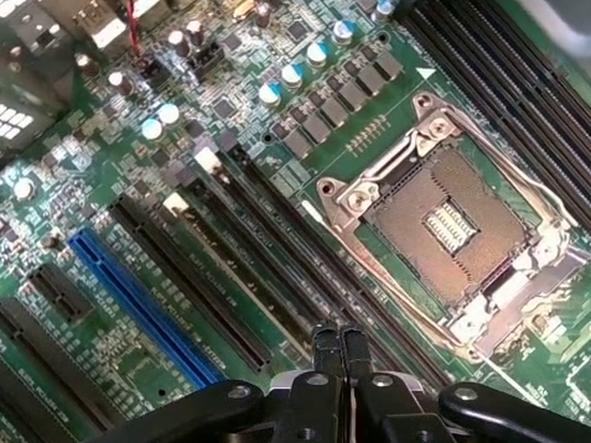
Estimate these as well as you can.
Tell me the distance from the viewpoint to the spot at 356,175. around 20.7cm
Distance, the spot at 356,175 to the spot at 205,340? around 9.3cm
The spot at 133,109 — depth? around 20.2cm
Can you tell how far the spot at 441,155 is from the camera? around 20.6cm
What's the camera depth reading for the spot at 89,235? around 19.3cm
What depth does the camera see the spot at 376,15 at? around 20.4cm
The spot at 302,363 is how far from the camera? around 20.4cm
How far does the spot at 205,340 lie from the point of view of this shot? around 20.3cm
